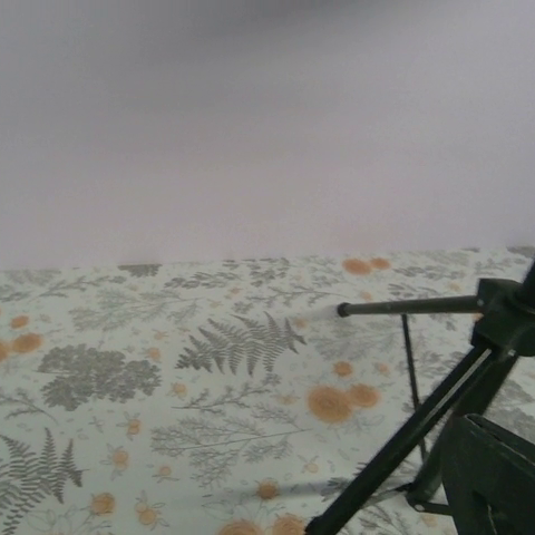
Q: gripper needs to avoid the black tripod music stand @ <529, 326> — move left or right?
A: left
Q: do the fingertips overshoot the black tripod music stand @ <529, 326> when the gripper goes 30 centimetres forward?
A: Yes.
